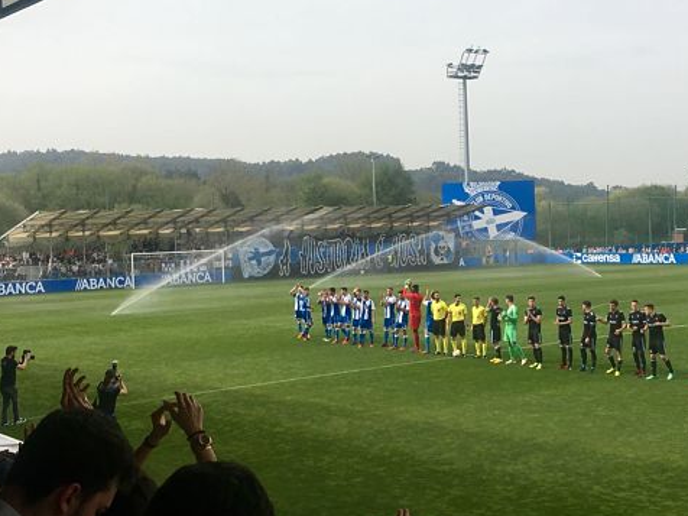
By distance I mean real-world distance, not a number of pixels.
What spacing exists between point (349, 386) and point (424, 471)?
7460 millimetres

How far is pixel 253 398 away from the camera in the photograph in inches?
748

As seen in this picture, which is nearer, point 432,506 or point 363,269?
point 432,506

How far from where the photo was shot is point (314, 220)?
6853 cm

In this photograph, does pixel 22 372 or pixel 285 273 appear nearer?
pixel 22 372

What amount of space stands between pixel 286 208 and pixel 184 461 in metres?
55.0

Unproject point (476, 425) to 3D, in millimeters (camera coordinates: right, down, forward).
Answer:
(2013, 2552, 15611)

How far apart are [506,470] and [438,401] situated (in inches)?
213

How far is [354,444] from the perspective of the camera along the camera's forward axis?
14438 millimetres

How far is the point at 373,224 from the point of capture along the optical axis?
231 ft

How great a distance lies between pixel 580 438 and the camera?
14357mm

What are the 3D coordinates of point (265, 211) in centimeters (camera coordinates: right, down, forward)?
(-513, -301, 6729)

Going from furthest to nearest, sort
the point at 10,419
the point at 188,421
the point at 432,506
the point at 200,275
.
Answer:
the point at 200,275 > the point at 10,419 > the point at 432,506 > the point at 188,421

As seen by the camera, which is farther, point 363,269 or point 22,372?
point 363,269

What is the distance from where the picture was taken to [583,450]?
13594mm

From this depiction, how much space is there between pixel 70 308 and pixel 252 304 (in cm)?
765

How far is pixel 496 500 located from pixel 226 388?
1004 cm

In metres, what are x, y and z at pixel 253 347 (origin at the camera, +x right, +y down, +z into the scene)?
(-2.39, 2.37, 27.25)

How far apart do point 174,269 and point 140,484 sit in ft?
192

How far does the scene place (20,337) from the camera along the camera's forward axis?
31736 mm

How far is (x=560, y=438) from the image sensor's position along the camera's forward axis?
47.3 feet

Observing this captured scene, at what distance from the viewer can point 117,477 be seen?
2.60 m

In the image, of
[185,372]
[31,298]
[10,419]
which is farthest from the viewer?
[31,298]
